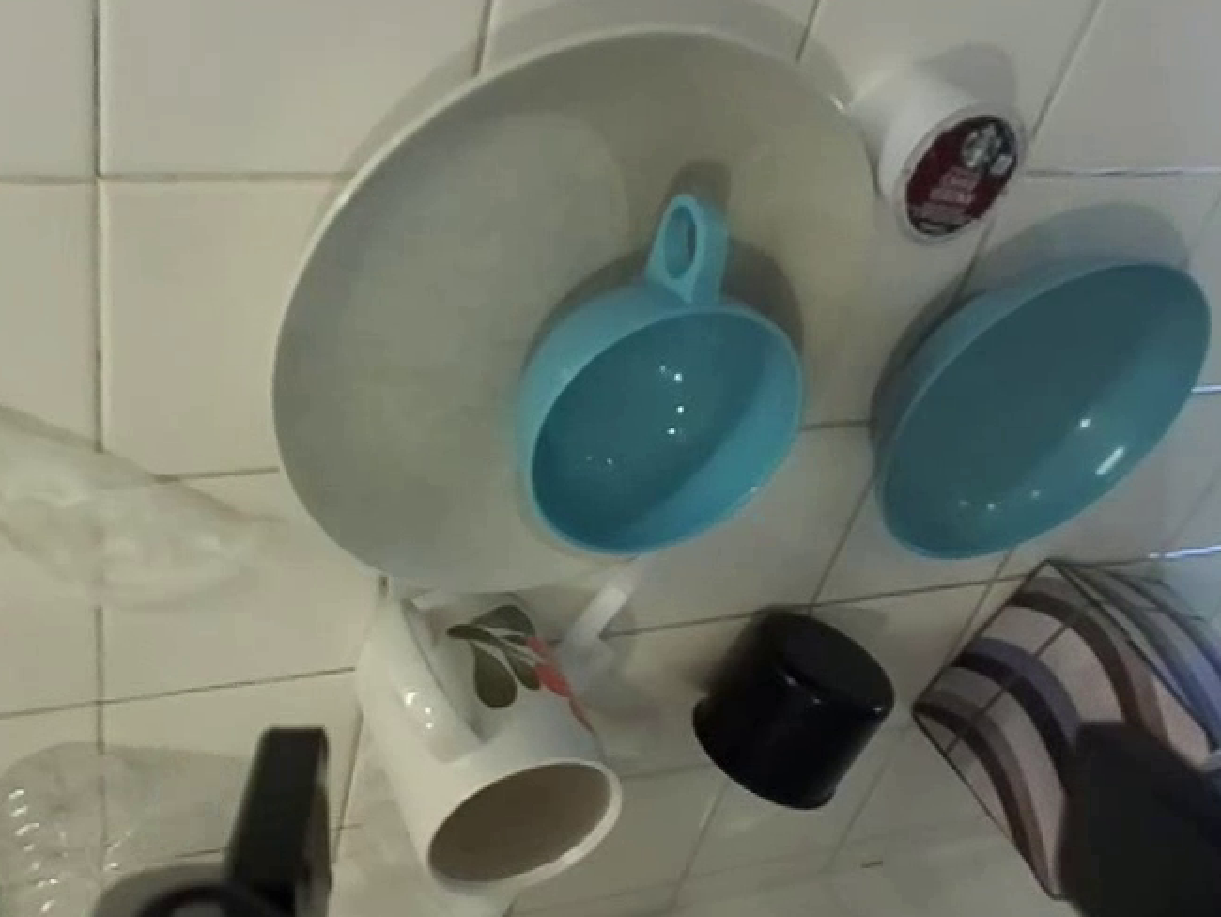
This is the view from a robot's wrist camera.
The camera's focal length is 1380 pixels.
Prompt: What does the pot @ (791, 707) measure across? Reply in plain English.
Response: The real width of the pot @ (791, 707) is roughly 7.6 centimeters.

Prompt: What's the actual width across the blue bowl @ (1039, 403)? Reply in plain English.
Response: Side to side, the width of the blue bowl @ (1039, 403) is about 14.5 centimeters.

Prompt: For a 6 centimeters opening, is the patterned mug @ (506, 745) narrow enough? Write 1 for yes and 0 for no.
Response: 0

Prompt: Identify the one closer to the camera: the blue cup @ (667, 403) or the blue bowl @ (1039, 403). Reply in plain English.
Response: Measured from the camera, the closer of the blue cup @ (667, 403) and the blue bowl @ (1039, 403) is the blue cup.

